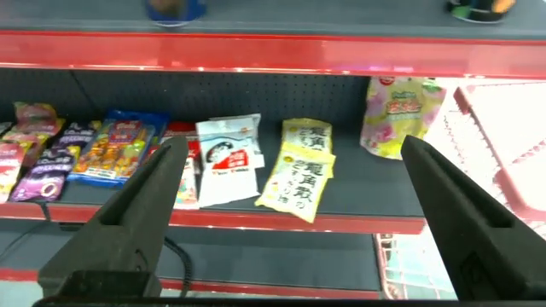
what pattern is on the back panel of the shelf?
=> small dots or holes
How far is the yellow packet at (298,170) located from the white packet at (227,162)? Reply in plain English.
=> The distance is about 170 millimeters.
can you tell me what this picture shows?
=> a black two-fingered gripper is in front of a grey store shelf with red edges, holding a row of colorful snack packets.
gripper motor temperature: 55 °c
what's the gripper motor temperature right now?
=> the gripper motor is at 55 °c.
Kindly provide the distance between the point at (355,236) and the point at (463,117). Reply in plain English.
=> Just about 576 millimeters.
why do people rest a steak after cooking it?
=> resting helps the meat hold onto its juices when it's cut.
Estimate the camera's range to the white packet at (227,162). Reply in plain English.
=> Roughly 671 millimeters.
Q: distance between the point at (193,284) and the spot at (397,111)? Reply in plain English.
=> About 806 millimeters.
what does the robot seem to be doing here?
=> handling snack packets on a shelf
